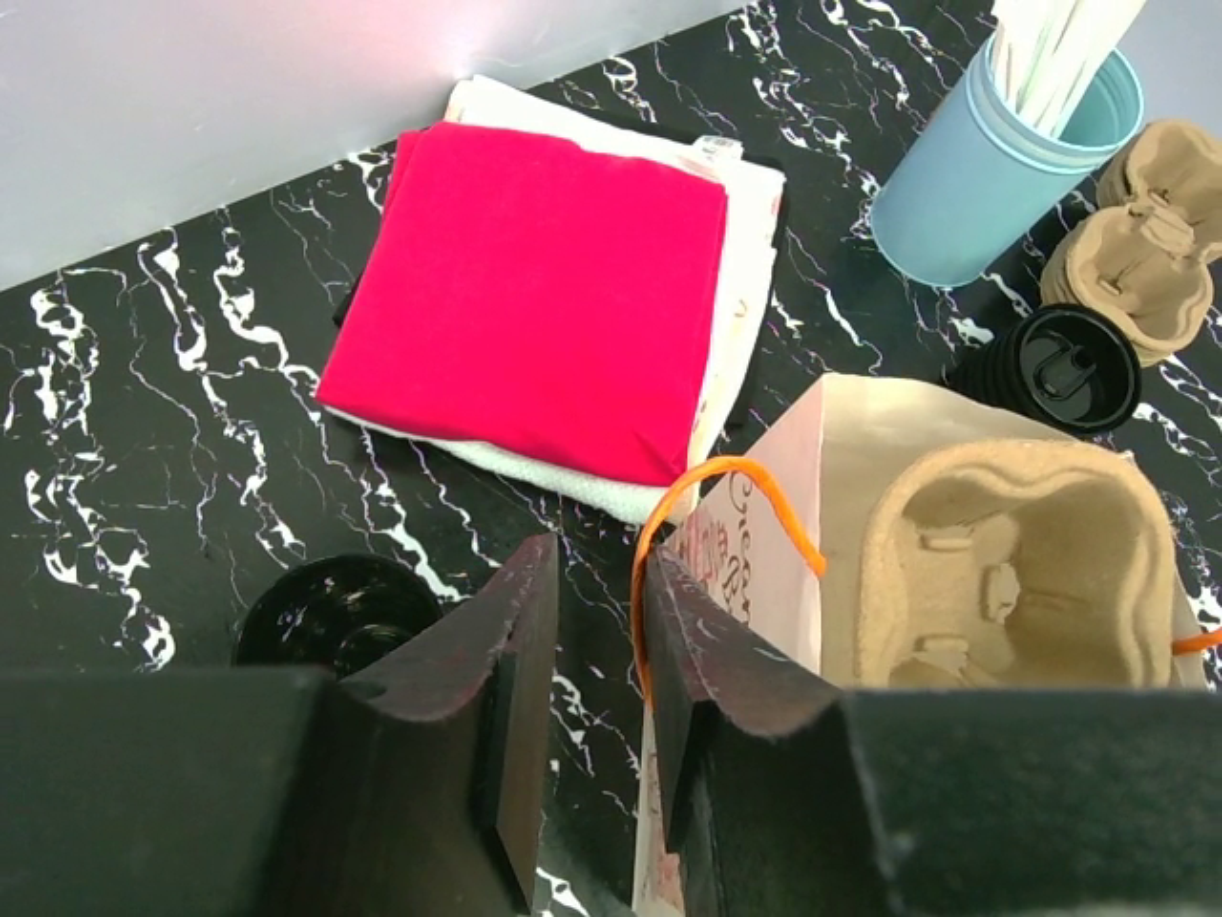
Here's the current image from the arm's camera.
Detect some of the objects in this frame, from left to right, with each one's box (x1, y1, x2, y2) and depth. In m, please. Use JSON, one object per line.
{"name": "black plastic bowl", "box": [233, 554, 441, 678], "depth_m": 0.375}
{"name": "red cloth", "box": [317, 122, 726, 485], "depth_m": 0.468}
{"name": "white cloth", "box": [349, 76, 785, 523], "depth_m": 0.520}
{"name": "light blue cup", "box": [871, 38, 1144, 287], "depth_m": 0.487}
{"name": "black plastic bowl", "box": [949, 306, 1142, 437], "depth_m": 0.490}

